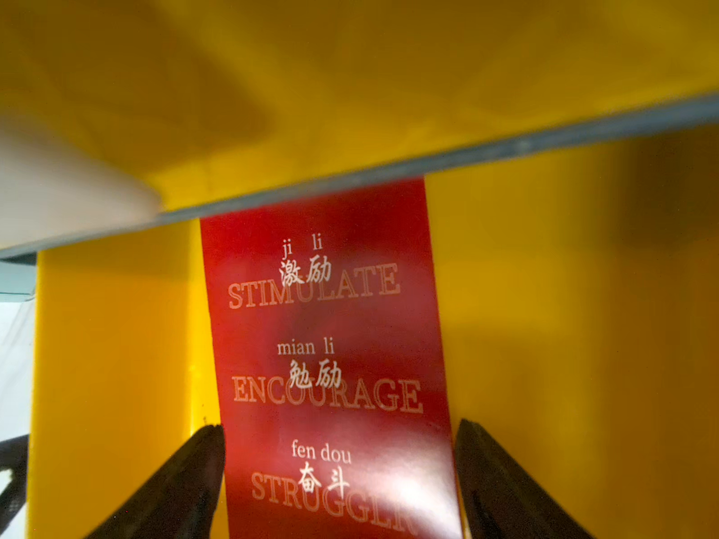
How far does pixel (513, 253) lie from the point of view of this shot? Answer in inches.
3.8 in
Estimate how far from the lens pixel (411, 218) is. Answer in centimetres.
10.1 cm
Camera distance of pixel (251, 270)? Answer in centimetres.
12.0 cm
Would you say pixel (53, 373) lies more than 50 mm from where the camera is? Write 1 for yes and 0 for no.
1
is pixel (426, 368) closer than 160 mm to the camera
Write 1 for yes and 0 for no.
1
